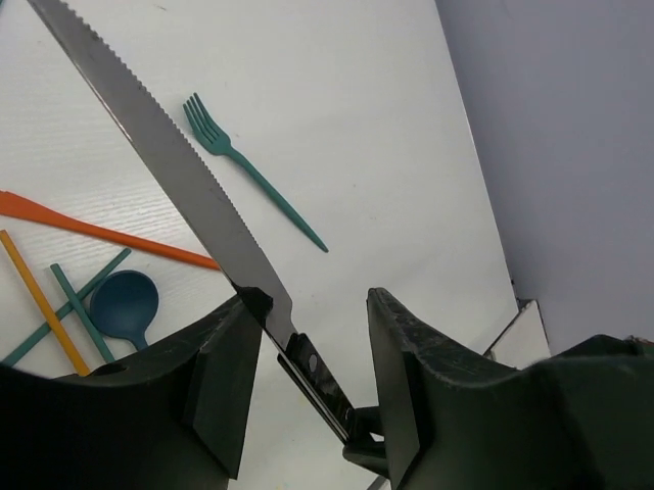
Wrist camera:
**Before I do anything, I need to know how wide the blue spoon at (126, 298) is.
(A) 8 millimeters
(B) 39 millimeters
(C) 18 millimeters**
(B) 39 millimeters

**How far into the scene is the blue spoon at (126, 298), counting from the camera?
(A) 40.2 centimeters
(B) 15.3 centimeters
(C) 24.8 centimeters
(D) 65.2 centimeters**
(C) 24.8 centimeters

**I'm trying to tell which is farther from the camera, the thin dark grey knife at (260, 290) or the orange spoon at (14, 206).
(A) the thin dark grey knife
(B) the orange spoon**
(B) the orange spoon

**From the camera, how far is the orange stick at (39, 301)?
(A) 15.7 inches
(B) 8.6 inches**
(B) 8.6 inches

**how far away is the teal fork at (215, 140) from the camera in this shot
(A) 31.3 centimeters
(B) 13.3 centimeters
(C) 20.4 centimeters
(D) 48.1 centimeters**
(A) 31.3 centimeters

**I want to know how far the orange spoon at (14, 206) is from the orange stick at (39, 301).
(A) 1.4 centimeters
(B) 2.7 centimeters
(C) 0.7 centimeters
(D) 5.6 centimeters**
(D) 5.6 centimeters

